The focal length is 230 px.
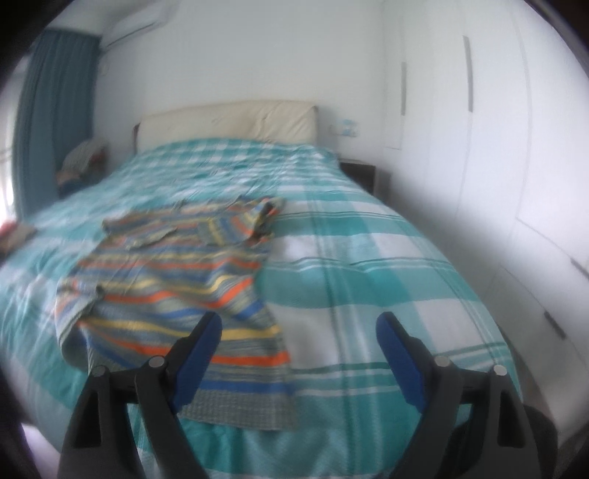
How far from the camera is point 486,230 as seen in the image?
2.505 feet

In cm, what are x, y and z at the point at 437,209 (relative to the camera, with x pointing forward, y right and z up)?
(114.3, 82.3, 25.6)

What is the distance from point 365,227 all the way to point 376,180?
183.3 centimetres

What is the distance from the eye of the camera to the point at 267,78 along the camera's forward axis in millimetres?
1498

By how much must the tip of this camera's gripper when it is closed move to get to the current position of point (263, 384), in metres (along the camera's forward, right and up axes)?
(0.020, -0.027, -0.063)

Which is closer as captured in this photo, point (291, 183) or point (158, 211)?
point (158, 211)

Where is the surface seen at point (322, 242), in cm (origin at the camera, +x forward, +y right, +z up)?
(36.0, 3.9, 1.6)

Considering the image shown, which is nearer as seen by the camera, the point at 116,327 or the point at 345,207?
the point at 116,327

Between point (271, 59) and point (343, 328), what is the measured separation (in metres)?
2.119

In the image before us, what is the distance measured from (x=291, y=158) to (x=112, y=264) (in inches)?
49.42

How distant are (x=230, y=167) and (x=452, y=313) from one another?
1.245 m

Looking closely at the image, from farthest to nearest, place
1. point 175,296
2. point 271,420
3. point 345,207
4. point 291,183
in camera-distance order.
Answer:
point 291,183, point 345,207, point 175,296, point 271,420

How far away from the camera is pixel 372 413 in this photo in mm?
133

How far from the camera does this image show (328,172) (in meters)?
1.004

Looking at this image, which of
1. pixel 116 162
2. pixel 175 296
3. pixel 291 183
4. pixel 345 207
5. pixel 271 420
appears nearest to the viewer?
pixel 271 420

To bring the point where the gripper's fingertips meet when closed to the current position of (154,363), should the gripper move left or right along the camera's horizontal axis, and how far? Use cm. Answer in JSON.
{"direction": "left", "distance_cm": 5.4}

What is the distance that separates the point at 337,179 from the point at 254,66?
1.550m

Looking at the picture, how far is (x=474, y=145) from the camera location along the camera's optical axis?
758mm

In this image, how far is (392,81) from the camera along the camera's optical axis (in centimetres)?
140.4

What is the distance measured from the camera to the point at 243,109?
149.9 centimetres

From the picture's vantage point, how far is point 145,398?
0.156 feet

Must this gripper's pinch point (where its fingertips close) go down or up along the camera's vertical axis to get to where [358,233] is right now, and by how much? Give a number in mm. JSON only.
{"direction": "up", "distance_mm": 69}

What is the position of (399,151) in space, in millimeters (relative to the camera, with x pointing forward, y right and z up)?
(1533, 802, 793)

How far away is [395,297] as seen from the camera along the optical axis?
243mm

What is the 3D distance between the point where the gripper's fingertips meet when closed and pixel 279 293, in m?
0.122

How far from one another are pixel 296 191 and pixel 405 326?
18.91 inches

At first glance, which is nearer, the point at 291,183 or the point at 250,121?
the point at 291,183
